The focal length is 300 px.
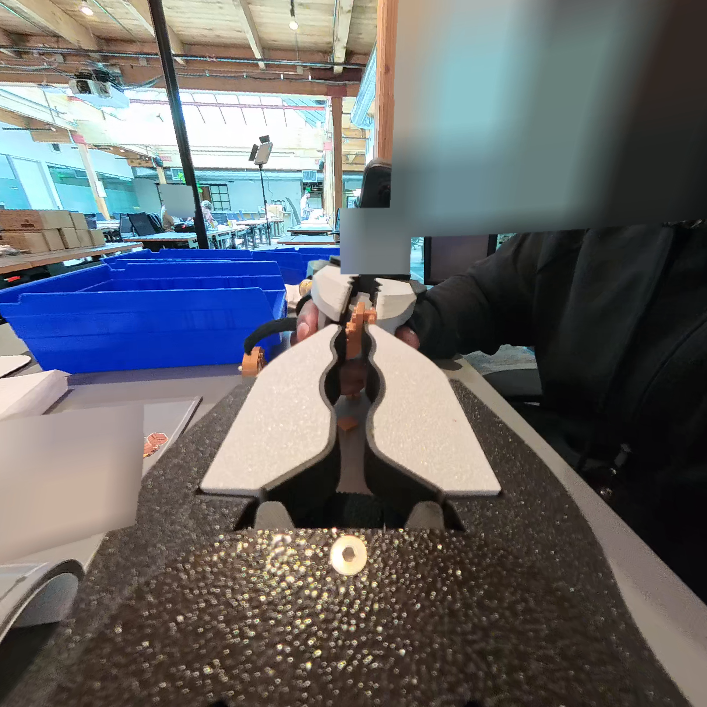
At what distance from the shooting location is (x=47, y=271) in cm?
184.8

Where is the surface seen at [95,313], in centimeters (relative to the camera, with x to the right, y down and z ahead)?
(-28.6, -4.4, 32.9)

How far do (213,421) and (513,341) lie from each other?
431 mm

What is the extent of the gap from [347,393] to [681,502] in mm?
238

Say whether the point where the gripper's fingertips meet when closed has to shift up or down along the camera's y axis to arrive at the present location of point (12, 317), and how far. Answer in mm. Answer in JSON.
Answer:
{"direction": "up", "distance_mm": 27}

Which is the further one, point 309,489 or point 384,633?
point 309,489

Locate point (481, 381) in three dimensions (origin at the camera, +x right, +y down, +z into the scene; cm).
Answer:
(15.1, 3.3, 35.1)

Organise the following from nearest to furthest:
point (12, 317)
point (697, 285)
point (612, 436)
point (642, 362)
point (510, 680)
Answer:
1. point (510, 680)
2. point (697, 285)
3. point (642, 362)
4. point (612, 436)
5. point (12, 317)

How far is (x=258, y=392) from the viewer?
88 mm

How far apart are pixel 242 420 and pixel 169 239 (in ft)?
14.060

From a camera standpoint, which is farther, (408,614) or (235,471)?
(235,471)

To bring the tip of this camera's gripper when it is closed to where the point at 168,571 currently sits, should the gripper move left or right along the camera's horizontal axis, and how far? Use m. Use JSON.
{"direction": "left", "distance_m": 0.029}

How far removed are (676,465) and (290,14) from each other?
5955mm

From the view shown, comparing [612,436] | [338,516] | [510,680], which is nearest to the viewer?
[510,680]

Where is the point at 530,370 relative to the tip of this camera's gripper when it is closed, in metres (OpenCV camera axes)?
(0.329, 0.043, 0.406)

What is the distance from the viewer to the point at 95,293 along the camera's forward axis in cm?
31.6

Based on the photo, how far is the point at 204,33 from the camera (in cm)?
413.4

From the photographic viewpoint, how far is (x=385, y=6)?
134.3 cm

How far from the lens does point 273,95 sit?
484.0 cm

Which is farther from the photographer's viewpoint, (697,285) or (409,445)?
(697,285)

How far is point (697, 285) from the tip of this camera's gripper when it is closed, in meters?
0.240

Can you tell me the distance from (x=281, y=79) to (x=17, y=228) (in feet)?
15.509

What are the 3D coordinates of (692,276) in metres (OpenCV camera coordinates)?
(0.230, -0.052, 0.201)

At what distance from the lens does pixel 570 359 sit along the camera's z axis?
290 mm

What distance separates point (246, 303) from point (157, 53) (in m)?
6.198

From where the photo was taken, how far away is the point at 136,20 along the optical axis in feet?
12.506

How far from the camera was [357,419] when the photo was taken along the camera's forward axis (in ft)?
0.942
